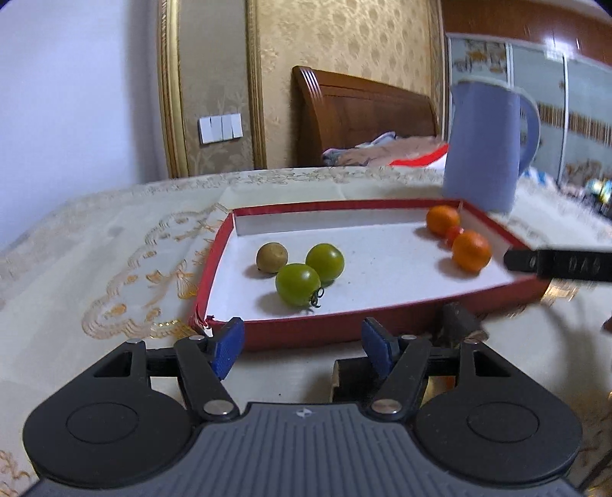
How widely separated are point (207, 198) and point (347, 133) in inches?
41.88

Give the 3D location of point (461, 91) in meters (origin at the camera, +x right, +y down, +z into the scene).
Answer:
(0.269, -0.277, 0.374)

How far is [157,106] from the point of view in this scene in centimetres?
73.1

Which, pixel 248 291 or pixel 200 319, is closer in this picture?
pixel 200 319

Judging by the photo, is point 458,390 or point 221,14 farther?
point 221,14

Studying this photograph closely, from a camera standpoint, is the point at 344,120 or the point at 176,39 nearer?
the point at 176,39

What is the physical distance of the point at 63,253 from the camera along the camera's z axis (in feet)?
1.05

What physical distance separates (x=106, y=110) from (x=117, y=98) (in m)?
0.05

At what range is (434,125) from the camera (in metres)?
2.28

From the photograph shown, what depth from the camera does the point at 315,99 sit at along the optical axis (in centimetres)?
113.8

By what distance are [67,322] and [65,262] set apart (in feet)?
0.50

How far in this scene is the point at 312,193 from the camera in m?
0.48

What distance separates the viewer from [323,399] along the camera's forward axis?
0.504 ft

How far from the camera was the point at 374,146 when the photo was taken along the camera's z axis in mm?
1321

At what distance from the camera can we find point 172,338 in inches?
7.67

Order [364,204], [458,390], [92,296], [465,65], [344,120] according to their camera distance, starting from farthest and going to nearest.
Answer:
[465,65]
[344,120]
[364,204]
[92,296]
[458,390]

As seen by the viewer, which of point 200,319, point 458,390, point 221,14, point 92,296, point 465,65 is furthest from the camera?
point 465,65

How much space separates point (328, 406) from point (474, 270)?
0.25 meters

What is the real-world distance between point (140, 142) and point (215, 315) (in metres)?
0.86

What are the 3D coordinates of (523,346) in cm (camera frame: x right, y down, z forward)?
(17.4, 7.3, 16.8)

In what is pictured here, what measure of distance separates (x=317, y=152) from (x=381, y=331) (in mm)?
1187

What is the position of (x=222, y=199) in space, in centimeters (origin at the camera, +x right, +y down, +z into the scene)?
(-13.0, -8.8, 44.8)

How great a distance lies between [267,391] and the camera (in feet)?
0.52
